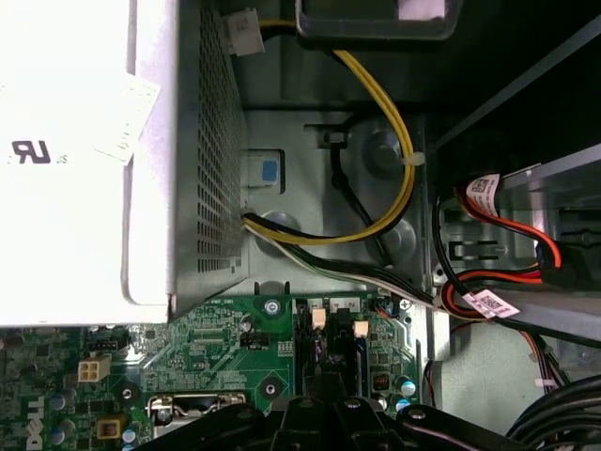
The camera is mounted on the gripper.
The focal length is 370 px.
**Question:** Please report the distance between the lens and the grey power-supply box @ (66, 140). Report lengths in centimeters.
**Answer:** 6.2

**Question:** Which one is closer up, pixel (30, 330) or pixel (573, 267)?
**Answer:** pixel (573, 267)

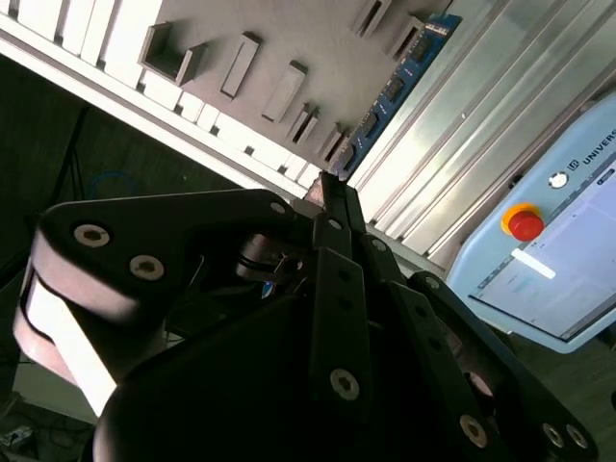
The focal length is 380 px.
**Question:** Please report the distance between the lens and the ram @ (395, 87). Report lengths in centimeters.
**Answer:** 16.8

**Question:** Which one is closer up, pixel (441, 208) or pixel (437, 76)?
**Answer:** pixel (437, 76)

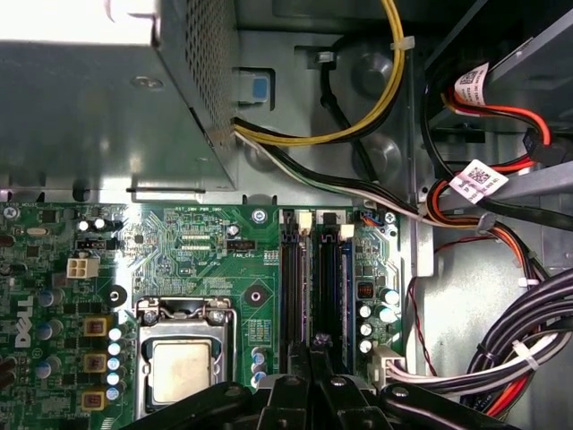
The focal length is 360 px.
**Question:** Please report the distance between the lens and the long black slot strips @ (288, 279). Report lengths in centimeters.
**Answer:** 19.1

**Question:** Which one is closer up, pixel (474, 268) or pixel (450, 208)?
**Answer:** pixel (450, 208)

